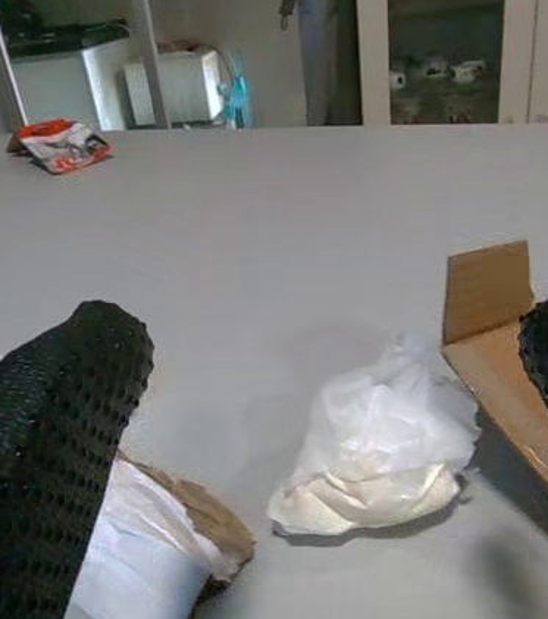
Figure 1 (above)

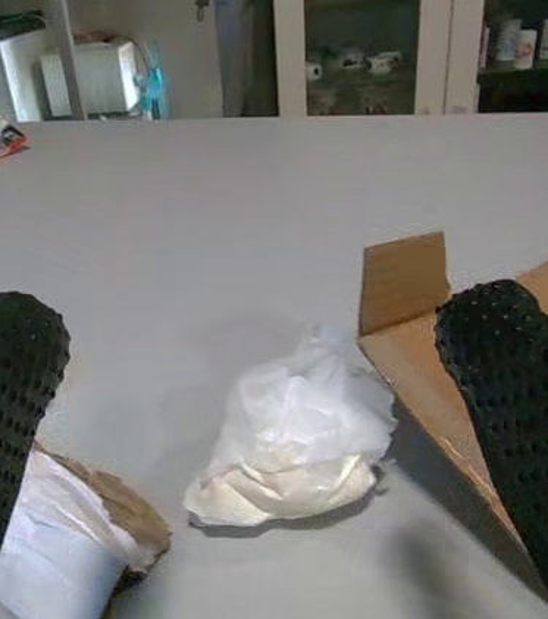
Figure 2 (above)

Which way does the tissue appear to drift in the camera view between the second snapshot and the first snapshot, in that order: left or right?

right

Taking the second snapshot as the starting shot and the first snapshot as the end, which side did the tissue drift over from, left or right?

left

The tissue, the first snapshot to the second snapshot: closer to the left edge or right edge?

left edge

